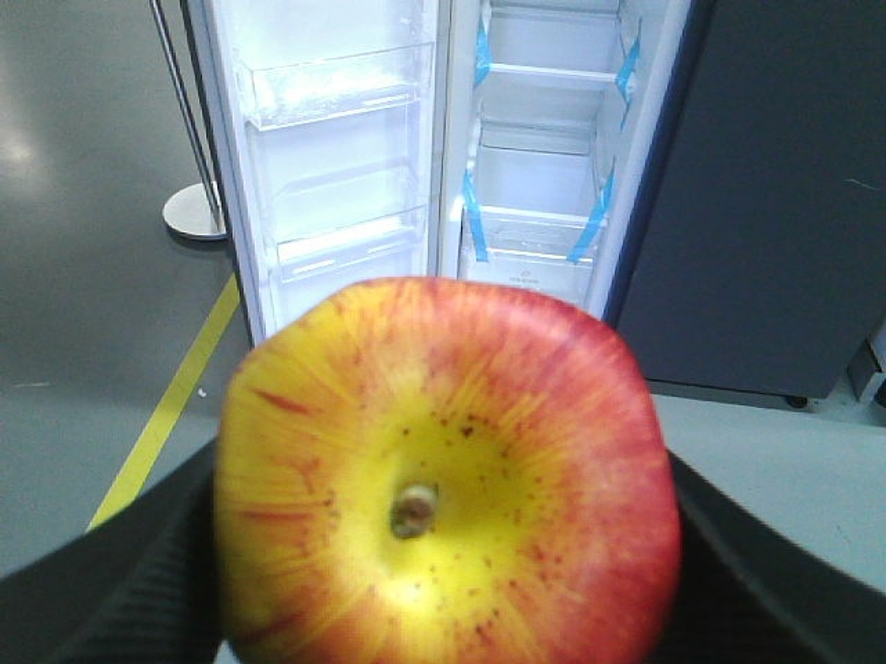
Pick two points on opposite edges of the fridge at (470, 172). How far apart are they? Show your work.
Real span ≈ 74.7 cm
Opposite edges: (215, 172), (645, 172)
Apparent span = 645 − 215 = 430 px
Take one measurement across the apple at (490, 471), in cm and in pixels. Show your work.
Real span ≈ 6.1 cm
Opposite edges: (216, 471), (670, 471)
Apparent span = 670 − 216 = 454 px
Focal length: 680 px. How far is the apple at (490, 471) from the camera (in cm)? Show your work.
Depth = focal length × real span ÷ apparent span = 680 × 6.1 ÷ 454 = 9.1 cm
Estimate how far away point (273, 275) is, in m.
1.164
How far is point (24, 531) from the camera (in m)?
1.218
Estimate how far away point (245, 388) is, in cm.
9.4
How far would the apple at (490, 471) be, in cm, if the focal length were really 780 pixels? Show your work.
Depth = focal length × real span ÷ apparent span = 780 × 6.1 ÷ 454 = 10.5 cm
